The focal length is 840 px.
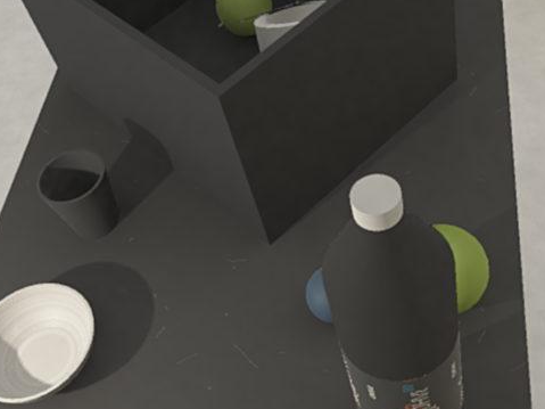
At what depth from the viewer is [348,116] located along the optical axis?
2.795 ft

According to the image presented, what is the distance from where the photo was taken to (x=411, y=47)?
0.866m

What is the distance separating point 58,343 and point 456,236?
0.407 metres

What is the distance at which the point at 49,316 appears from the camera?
0.862 meters

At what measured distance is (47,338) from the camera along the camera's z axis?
2.800 ft

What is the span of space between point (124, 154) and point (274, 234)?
23.7 centimetres

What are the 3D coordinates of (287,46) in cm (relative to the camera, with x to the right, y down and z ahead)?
(1.3, -13.8, 73.1)

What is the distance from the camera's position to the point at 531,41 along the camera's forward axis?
221.1 centimetres

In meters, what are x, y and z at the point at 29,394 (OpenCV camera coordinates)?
(-0.233, 0.182, 0.810)

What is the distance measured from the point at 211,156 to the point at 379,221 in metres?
0.363

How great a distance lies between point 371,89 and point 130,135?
31.8cm

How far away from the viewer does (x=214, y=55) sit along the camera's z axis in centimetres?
107.0

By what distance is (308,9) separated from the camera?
0.973 metres

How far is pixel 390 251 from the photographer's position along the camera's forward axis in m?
0.507

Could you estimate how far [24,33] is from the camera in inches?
105.28

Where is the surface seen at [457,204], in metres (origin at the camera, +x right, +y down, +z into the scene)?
(0.190, 0.000, 0.859)
